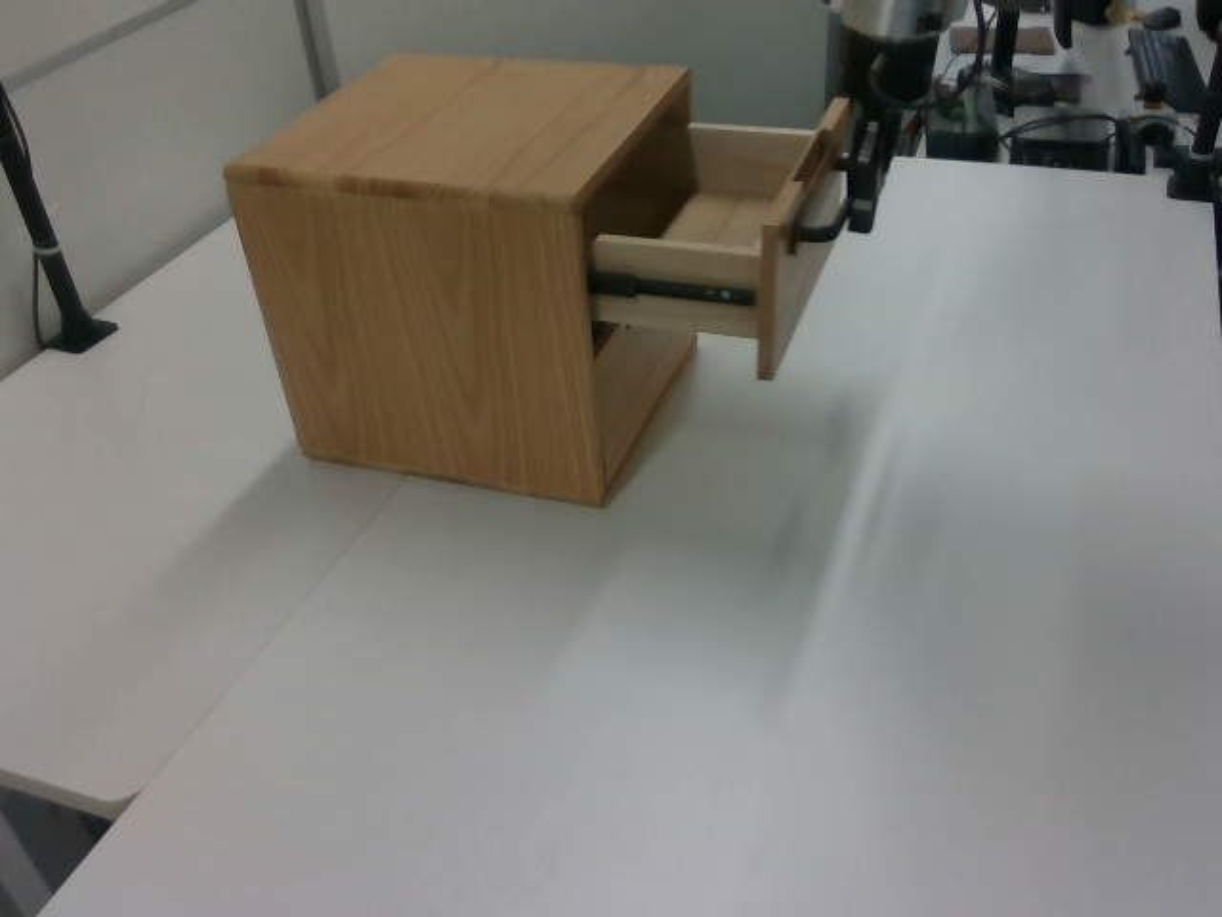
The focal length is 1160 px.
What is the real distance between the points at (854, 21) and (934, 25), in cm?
6.3
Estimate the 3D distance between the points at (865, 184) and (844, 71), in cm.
9.8
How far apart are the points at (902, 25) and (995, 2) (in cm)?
10.6
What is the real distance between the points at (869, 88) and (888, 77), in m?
0.02
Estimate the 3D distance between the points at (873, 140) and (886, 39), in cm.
8.3
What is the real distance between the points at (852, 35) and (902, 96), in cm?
6.6
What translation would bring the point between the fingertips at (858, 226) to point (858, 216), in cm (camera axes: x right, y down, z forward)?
-0.4, -0.5, -1.7
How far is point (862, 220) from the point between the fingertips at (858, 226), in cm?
1.9
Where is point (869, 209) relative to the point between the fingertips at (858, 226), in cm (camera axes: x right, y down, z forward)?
0.6, -1.1, -2.0
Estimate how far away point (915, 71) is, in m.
0.95
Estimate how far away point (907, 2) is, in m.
0.90
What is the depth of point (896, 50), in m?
0.94
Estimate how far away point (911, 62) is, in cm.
93.9
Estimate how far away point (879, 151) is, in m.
0.99
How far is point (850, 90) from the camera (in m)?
0.97
